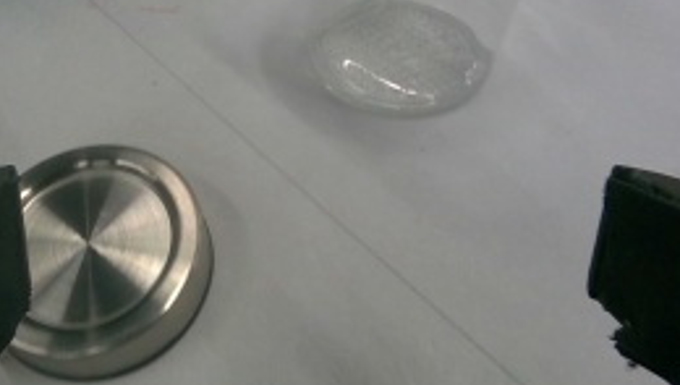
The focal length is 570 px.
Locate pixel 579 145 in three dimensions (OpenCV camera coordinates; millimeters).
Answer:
(85, -17, 217)

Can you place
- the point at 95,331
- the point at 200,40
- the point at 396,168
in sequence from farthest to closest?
the point at 200,40
the point at 396,168
the point at 95,331

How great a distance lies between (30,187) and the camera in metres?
0.17

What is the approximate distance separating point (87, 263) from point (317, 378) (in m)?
0.07

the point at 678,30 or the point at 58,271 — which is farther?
the point at 678,30

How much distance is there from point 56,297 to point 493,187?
0.15 meters

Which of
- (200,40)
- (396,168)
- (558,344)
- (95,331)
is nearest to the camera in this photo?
(95,331)

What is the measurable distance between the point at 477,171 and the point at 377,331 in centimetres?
6.9

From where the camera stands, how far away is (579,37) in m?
0.25

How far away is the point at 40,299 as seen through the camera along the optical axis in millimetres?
155

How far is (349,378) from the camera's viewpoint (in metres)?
0.17

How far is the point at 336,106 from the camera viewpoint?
22.2 centimetres

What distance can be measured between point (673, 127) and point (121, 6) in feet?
0.76

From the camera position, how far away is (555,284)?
188mm

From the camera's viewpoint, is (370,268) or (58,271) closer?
(58,271)

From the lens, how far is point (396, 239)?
0.19m

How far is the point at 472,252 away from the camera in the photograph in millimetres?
192

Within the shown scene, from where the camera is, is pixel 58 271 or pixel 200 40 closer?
pixel 58 271

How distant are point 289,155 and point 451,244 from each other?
0.06 metres

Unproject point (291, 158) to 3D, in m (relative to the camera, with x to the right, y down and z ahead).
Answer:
(-0.018, -0.013, 0.208)

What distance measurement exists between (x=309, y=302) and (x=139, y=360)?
0.05m

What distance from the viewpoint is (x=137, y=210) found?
0.17 meters

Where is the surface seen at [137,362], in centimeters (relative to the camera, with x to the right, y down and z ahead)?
(-5.9, 4.9, 16.1)
